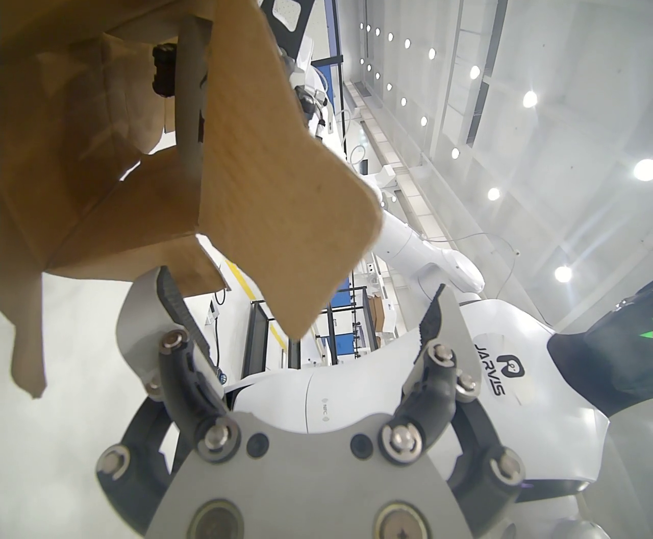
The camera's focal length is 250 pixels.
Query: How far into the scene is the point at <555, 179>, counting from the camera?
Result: Estimated at 300 cm.
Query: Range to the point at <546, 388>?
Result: Around 30 cm.
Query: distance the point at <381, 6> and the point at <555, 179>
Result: 556 cm
